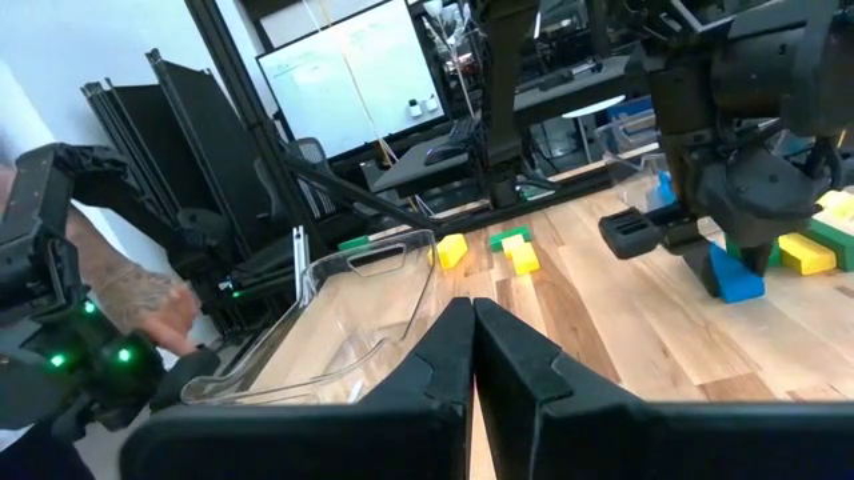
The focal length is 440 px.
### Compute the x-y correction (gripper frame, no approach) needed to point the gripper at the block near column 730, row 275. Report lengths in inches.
Right by 9.3 inches, down by 3.9 inches.

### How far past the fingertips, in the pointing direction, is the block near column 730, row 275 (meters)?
Roughly 0.233 meters.

